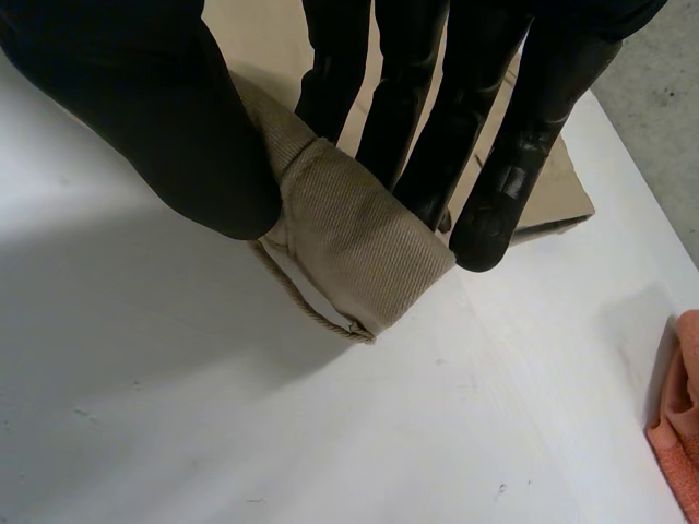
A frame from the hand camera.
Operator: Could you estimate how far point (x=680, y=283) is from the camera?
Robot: About 54.1 centimeters.
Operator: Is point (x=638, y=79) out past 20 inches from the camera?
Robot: Yes.
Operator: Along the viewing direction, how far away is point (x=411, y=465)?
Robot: About 18.9 centimeters.
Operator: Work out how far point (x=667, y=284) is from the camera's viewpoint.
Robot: About 50.2 centimeters.
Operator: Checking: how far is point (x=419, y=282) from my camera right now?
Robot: About 10.7 centimeters.
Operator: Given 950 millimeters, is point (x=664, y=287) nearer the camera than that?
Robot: Yes.
